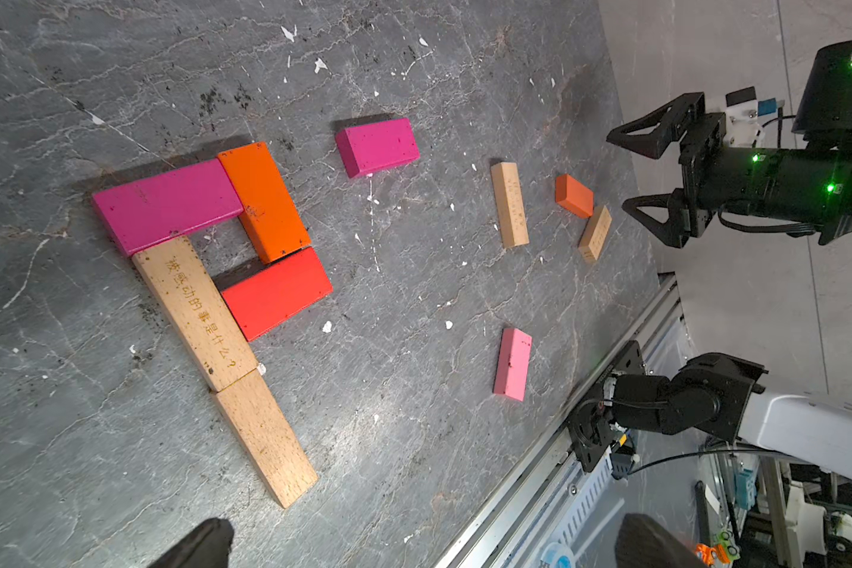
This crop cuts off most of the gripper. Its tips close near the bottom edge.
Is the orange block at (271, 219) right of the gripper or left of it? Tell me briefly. The answer is left.
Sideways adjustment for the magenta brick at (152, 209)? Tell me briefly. Close to 13.3 centimetres left.
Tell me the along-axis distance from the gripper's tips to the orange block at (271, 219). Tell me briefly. The orange block at (271, 219) is 17.0 centimetres ahead.
